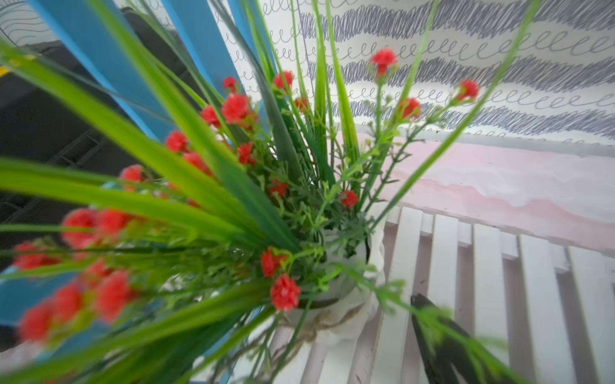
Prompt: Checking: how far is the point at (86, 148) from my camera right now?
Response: 25.1 cm.

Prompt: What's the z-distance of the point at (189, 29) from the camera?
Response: Looks like 9.5 cm.

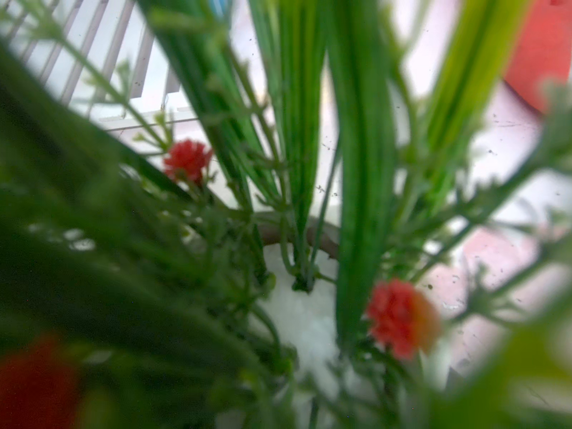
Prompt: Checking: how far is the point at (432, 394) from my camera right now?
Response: 7.8 cm.

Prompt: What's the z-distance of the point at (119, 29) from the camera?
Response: Looks like 21.6 cm.

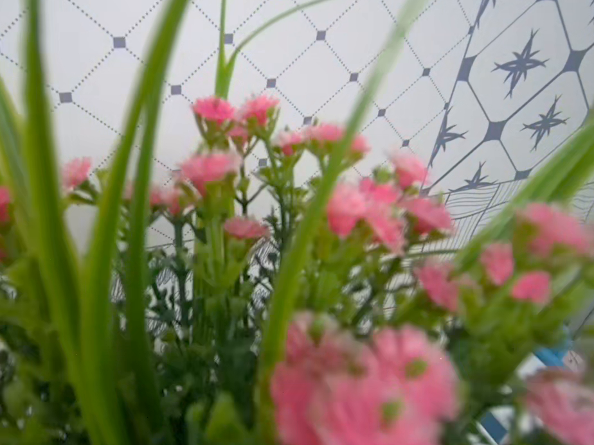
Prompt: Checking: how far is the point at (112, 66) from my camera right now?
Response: 25.2 cm.

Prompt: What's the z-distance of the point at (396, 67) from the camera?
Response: Looks like 36.1 cm.

